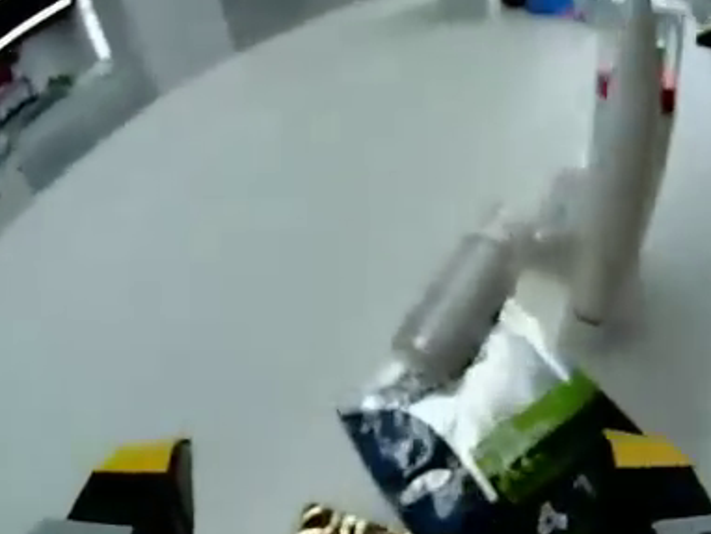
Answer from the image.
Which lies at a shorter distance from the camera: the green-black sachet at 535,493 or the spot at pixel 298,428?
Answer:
the green-black sachet at 535,493
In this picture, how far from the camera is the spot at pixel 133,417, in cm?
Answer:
22.5 cm
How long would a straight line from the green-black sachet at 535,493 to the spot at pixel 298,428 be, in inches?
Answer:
4.9 in
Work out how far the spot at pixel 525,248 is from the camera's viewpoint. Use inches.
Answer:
9.1 in
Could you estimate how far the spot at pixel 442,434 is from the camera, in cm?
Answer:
17.2 cm
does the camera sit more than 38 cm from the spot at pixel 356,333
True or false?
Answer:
false
